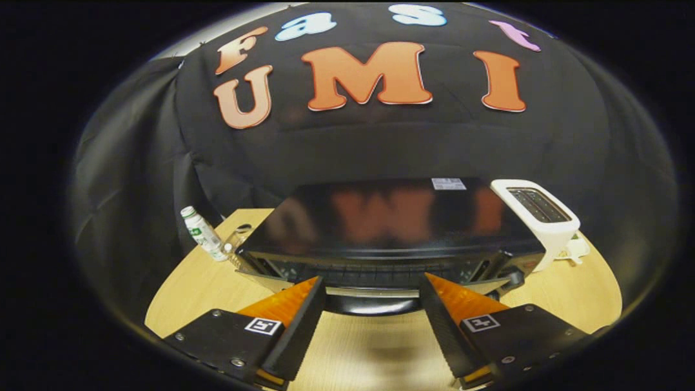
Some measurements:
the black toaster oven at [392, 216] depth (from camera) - 11.6 inches
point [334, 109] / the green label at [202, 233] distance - 22.6 inches
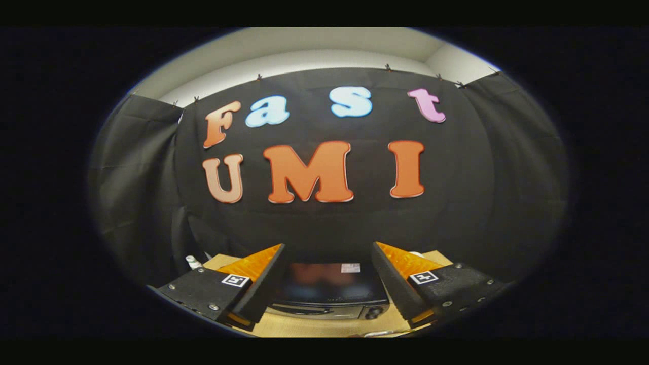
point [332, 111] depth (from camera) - 25.9 inches
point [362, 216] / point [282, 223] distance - 14.2 inches
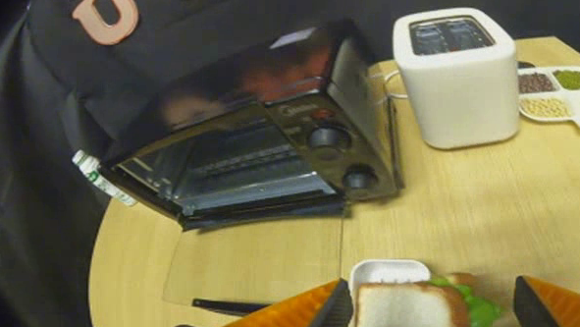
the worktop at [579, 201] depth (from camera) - 9.0 inches
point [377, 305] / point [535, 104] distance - 13.6 inches
